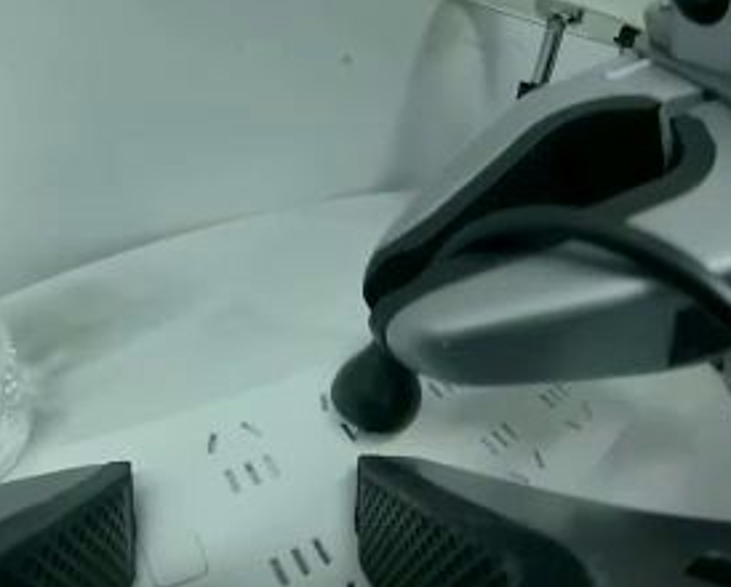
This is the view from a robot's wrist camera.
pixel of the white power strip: (276, 524)
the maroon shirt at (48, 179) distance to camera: No maroon shirt visible.
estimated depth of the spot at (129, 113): 19cm.
